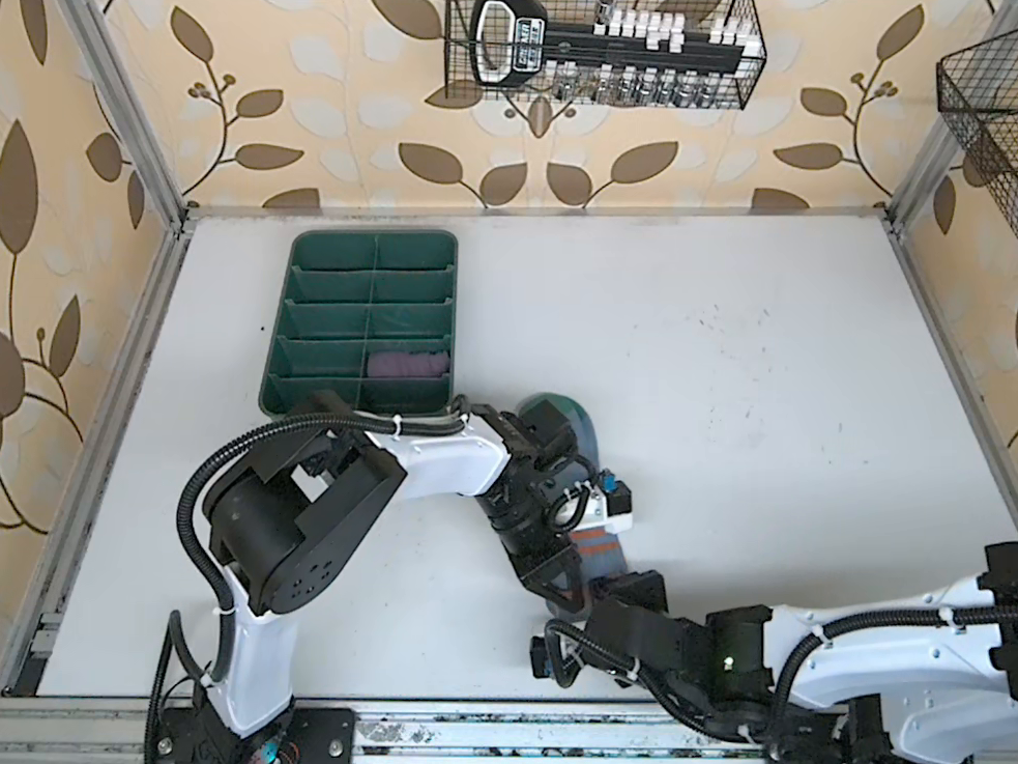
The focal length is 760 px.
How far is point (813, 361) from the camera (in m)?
1.062
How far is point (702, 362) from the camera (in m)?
1.079
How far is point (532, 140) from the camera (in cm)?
115.8
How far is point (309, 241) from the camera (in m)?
1.078
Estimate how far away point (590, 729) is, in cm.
76.9
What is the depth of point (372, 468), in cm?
51.1
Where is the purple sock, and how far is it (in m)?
(379, 363), 0.980 m
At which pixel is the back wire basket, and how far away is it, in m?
(594, 18), 0.821 m
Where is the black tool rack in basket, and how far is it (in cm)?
(615, 56), 84.6 cm
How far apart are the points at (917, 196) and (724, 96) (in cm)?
50.9
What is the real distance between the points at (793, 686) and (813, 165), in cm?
84.2
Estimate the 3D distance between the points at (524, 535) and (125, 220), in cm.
78.6
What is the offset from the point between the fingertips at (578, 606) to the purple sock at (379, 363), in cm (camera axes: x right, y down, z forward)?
-23.9, -25.1, 14.8
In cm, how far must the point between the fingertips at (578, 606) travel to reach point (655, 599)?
11.0
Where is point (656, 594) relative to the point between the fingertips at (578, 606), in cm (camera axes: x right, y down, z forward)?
6.8, -4.4, -7.6
